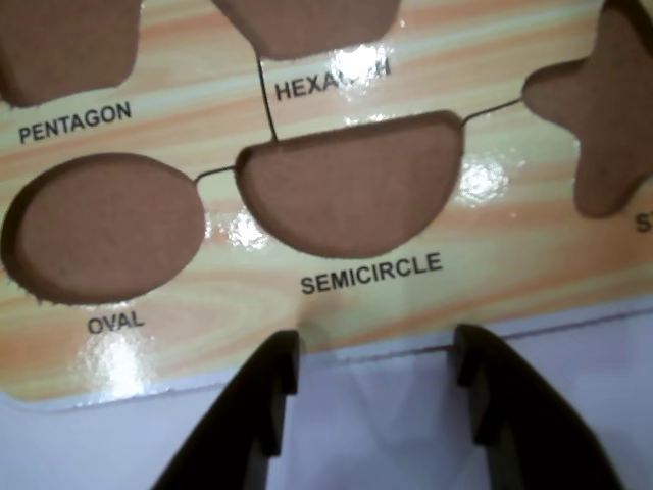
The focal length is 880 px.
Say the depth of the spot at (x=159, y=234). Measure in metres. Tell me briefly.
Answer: The spot at (x=159, y=234) is at a depth of 0.293 m.
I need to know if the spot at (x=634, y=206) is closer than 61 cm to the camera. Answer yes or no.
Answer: Yes.
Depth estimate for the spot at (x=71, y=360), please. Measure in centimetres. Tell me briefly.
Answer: Along the camera's viewing axis, the spot at (x=71, y=360) is 28.7 cm out.
